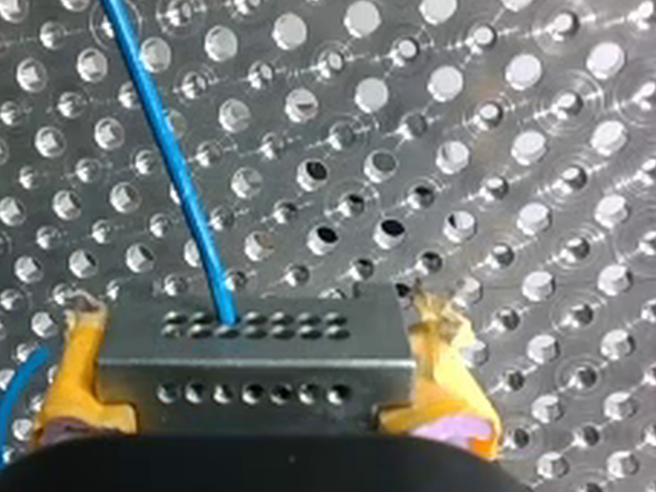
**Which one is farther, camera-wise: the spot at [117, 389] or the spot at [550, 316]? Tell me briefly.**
The spot at [550, 316], by depth.

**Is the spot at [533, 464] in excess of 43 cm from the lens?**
No.

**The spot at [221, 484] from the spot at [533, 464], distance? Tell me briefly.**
About 20.5 cm.

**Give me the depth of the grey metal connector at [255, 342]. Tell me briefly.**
Roughly 12.1 cm.

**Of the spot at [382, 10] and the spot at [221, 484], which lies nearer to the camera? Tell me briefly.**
It's the spot at [221, 484].

